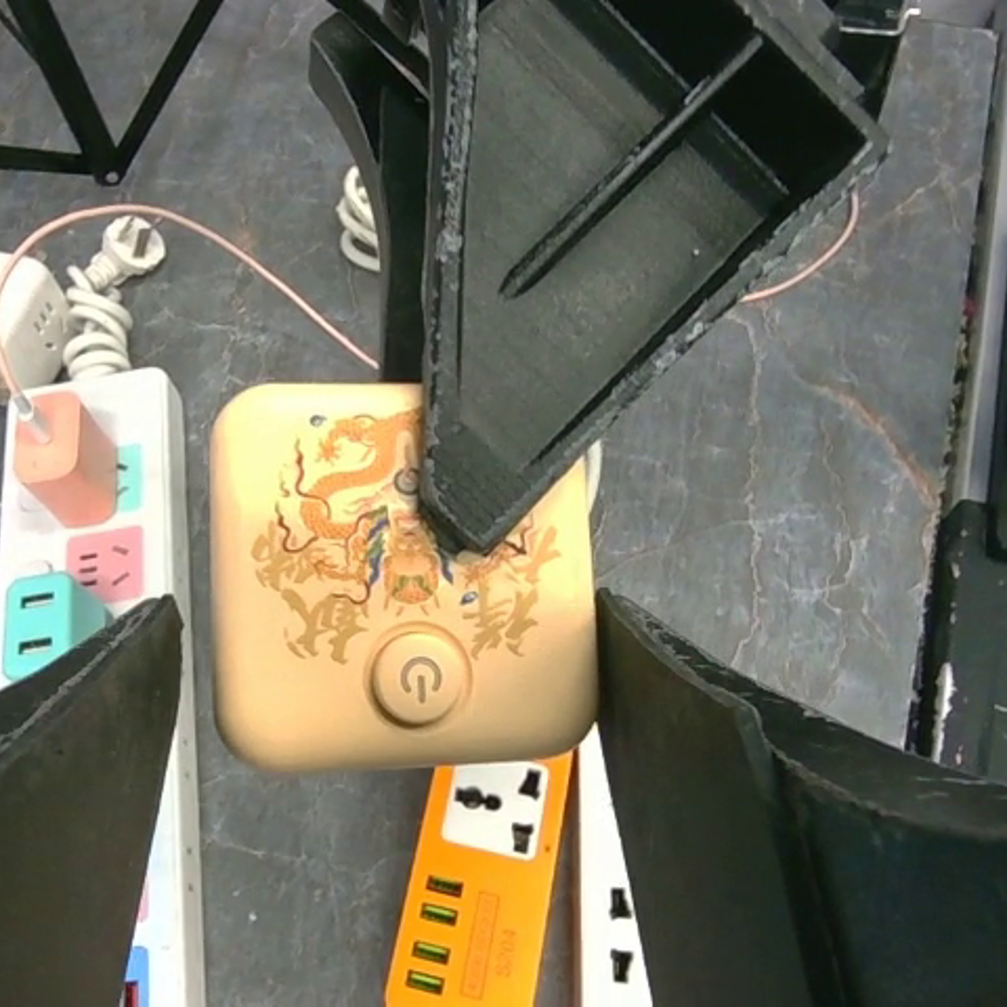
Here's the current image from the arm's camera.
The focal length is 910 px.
As the image shows it, is the orange power strip left or right of the plug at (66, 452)?
Answer:
Right
Up or down in the image: which way must the plug move to reach the orange power strip?
Answer:
Down
Is the width of the plug shorter than 9.8 centimetres? True or false?
Answer:
True
